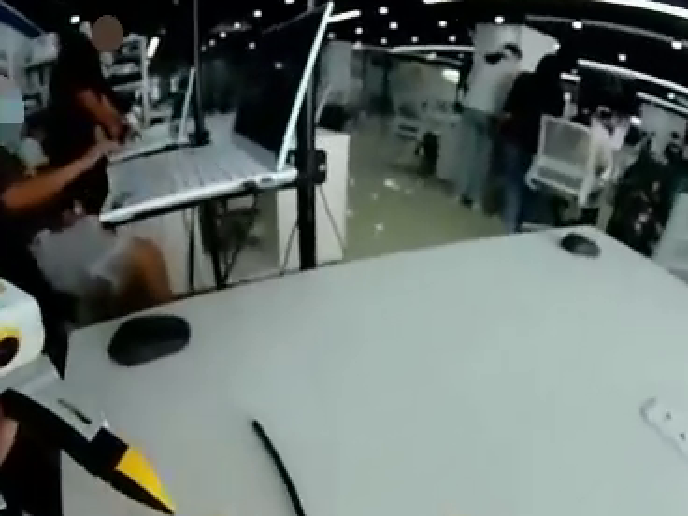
Of the point at (152, 253) and the point at (455, 79), nearest the camera position is the point at (152, 253).
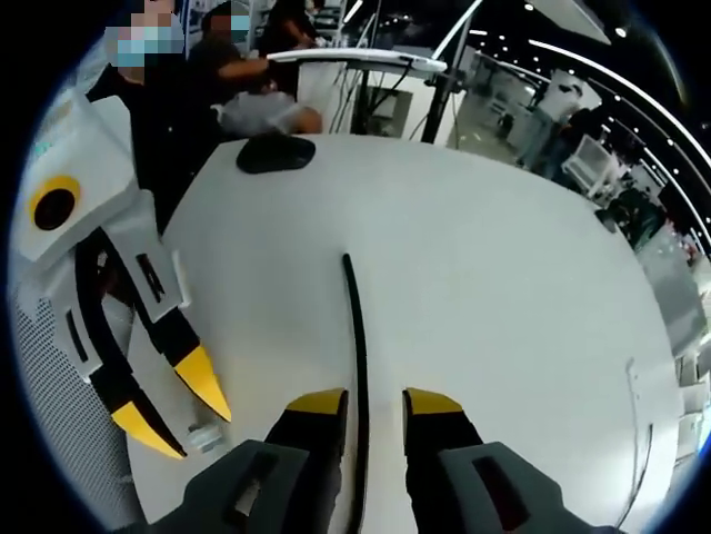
Of the point at (452, 320) and the point at (238, 147), nearest the camera position is the point at (452, 320).
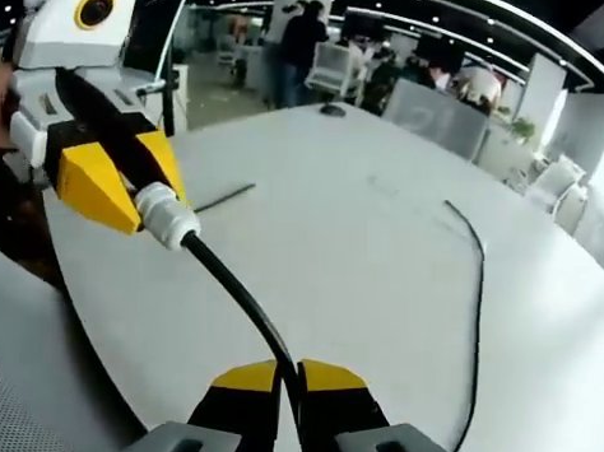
Of the point at (227, 201) and the point at (227, 297), nearest the camera position is the point at (227, 297).
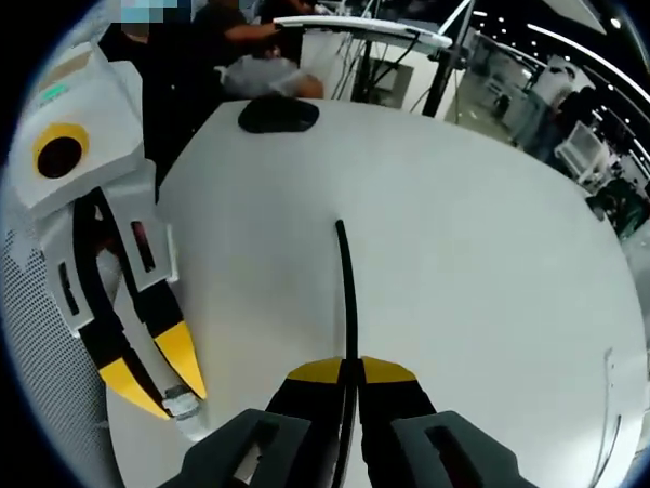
Of the point at (526, 334) and the point at (486, 94), nearest the camera position is the point at (526, 334).
